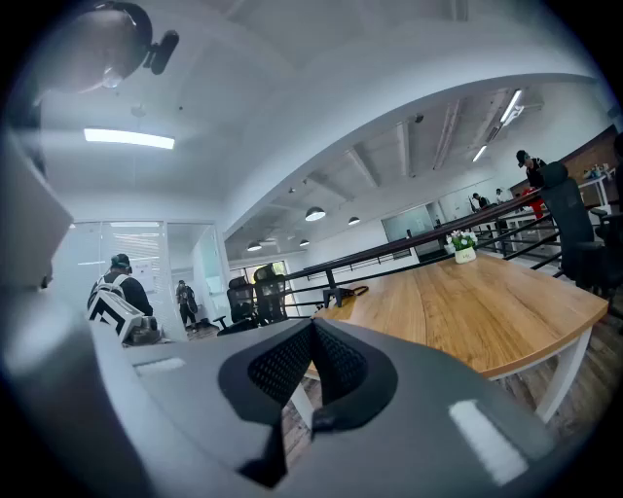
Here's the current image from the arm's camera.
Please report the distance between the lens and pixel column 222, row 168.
~8.4 feet.
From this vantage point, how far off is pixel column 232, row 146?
~7.0 feet.
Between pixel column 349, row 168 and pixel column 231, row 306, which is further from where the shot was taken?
Pixel column 349, row 168.
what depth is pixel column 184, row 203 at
~7.6 feet.
